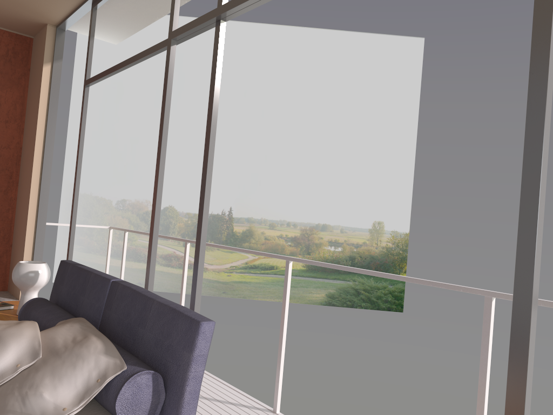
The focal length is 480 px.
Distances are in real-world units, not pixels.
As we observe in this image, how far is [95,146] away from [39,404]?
2194 cm

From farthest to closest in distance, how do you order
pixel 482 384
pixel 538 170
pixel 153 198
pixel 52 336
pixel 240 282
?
pixel 240 282
pixel 153 198
pixel 482 384
pixel 52 336
pixel 538 170

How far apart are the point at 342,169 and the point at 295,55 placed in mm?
5698

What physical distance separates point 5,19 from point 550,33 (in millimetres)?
5370

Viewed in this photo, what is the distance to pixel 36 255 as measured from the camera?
4.99m

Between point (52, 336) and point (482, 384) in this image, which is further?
point (482, 384)

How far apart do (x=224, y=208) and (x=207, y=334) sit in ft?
66.7

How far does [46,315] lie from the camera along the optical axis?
2396 millimetres

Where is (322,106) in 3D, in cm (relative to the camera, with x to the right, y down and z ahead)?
(210, -464, 2206)

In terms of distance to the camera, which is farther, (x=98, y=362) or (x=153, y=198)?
(x=153, y=198)

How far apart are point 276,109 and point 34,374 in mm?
20980

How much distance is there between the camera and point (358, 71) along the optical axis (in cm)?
2211

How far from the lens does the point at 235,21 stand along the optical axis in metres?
22.1

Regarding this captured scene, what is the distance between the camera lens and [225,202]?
71.9ft

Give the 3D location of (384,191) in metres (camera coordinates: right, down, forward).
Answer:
(4.97, -0.73, 21.96)

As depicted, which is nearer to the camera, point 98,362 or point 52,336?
point 98,362

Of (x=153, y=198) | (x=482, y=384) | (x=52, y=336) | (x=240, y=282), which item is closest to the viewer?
(x=52, y=336)

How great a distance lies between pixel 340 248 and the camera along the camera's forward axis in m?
21.9

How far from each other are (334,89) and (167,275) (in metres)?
11.5

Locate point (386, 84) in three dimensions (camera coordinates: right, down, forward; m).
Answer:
(5.07, -5.70, 22.11)

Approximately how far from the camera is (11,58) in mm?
5316

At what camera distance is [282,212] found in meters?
21.9

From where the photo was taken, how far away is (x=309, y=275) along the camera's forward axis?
71.6 ft
